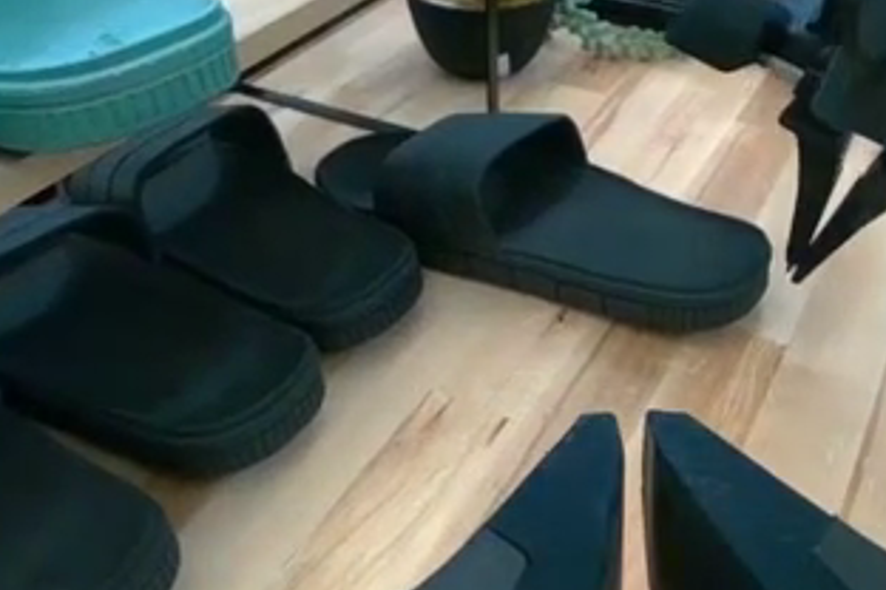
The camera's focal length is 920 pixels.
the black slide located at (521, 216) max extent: 242 mm.
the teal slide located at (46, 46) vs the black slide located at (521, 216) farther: The black slide.
